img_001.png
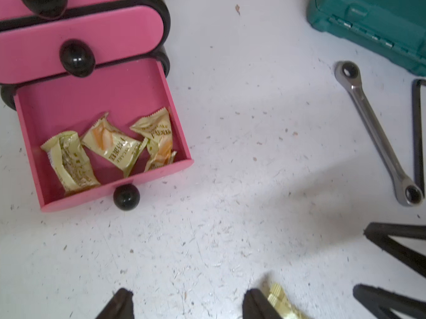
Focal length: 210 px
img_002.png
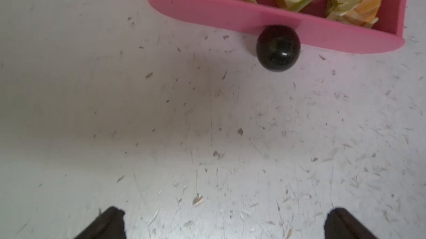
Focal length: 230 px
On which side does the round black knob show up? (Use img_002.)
right
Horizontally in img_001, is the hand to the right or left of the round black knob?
right
